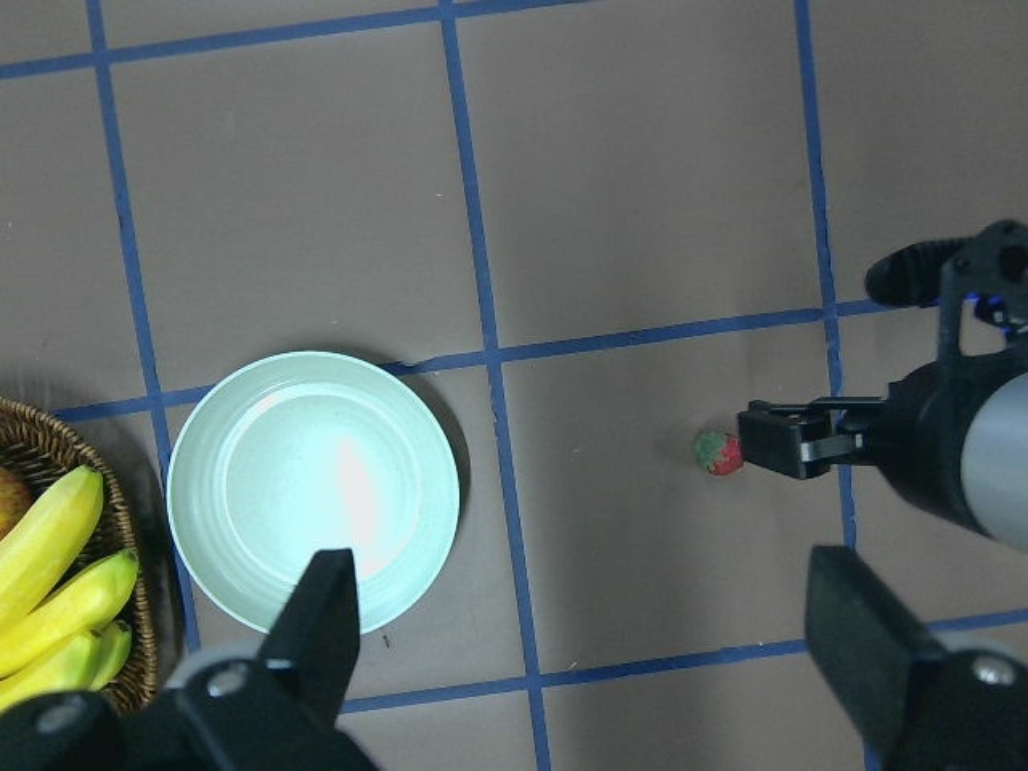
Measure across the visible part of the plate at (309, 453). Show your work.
Physical size ≈ 19.4 cm
Edges: (167, 489), (458, 494)
Size in the image = √((458 − 167)² + (494 − 489)²) = 291 px
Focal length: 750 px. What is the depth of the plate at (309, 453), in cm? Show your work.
Depth = focal length × physical size ÷ size in the image = 750 × 19.4 ÷ 291 = 50.0 cm
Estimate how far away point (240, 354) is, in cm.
51.9
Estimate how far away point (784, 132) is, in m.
0.513
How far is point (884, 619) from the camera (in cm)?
11.5
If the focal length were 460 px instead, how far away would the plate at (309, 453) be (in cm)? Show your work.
Depth = focal length × physical size ÷ size in the image = 460 × 19.4 ÷ 291 = 30.7 cm
